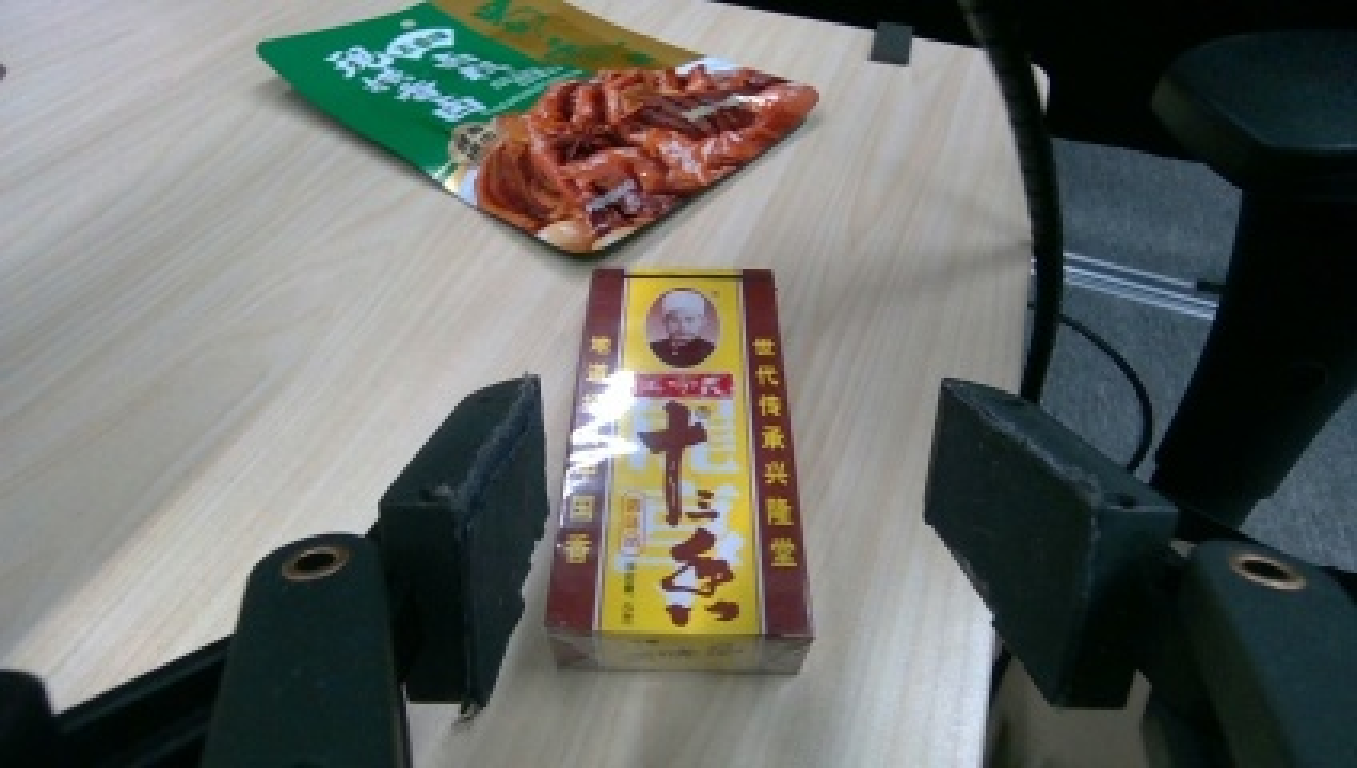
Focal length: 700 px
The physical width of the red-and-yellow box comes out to 0.06 meters.
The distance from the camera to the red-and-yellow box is 0.18 meters.
